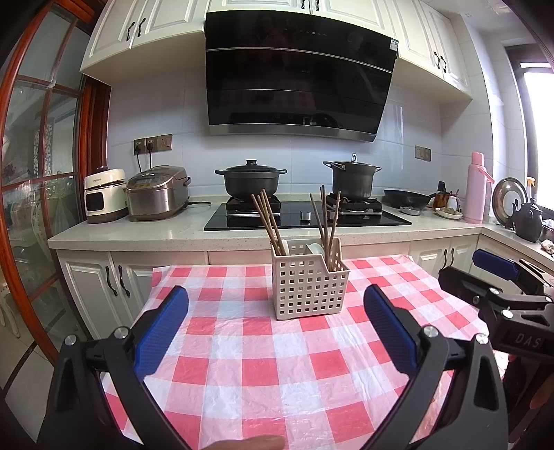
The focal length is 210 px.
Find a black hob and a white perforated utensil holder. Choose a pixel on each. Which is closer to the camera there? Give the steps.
Black hob: pixel (289, 216), depth: about 82.9 cm
White perforated utensil holder: pixel (306, 289), depth: about 38.9 cm
Depths: 38.9 < 82.9
Closer to the camera: white perforated utensil holder
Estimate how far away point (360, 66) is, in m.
0.745
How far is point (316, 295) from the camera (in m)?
0.399
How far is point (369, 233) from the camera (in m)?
0.652
